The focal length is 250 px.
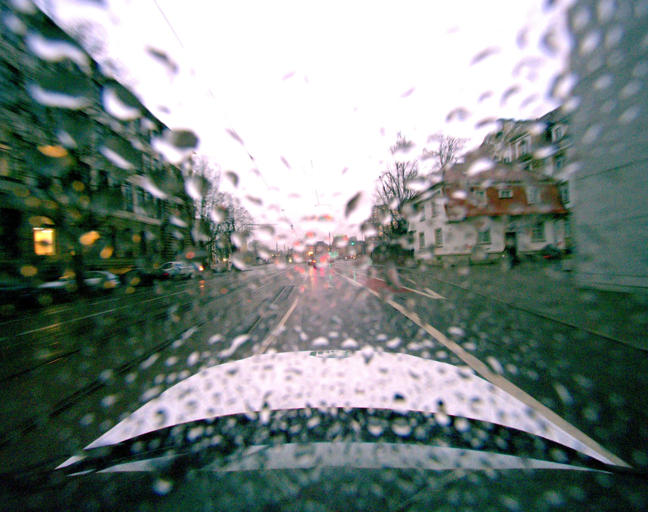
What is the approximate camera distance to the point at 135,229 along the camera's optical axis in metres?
26.7

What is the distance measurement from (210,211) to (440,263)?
26630 mm

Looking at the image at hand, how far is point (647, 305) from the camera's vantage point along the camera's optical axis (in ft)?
19.6

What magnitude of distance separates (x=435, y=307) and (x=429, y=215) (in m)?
22.9

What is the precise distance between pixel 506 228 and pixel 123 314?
2890cm

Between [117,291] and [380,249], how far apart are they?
42.3 meters

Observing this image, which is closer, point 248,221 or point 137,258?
point 137,258

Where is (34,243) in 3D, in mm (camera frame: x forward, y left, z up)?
(16917, 19424, 843)

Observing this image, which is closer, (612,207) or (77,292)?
(612,207)

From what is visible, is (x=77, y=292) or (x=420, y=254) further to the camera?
(x=420, y=254)

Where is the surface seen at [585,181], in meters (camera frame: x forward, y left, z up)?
(8.45, -8.98, 2.53)

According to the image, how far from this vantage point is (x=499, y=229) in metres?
23.6

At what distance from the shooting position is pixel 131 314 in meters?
7.62

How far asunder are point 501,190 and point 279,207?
23951mm

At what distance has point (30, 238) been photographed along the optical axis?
54.9 feet

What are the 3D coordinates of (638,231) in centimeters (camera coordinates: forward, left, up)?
(711, -913, 69)

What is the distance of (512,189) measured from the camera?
2397cm

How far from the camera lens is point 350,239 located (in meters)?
41.4

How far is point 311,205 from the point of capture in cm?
3180

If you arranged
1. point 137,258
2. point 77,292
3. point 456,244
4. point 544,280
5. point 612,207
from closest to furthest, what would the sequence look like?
1. point 612,207
2. point 544,280
3. point 77,292
4. point 456,244
5. point 137,258

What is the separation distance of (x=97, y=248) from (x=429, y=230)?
3188 centimetres

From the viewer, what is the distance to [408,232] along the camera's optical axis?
34.3 metres

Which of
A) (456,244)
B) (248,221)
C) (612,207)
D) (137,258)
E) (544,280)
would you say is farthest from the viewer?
(248,221)
